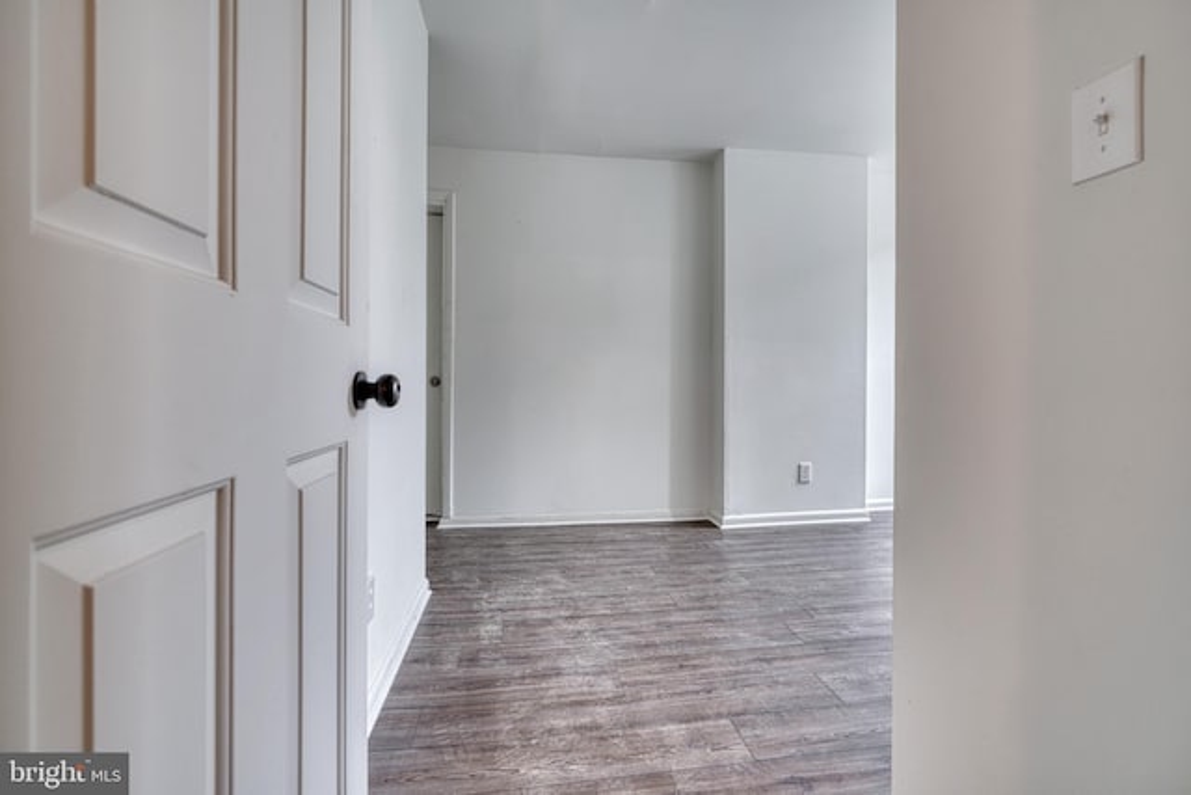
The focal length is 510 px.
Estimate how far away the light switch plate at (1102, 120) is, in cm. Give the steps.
Edge pixels: (1142, 57), (1073, 183)
True size ≈ 16.8 cm
Size in pixels = √((1142 − 1073)² + (183 − 57)²) = 144 px
Distance from the camera = focal length × true size / size in pixels = 510 × 16.8 / 144 = 59.5 cm
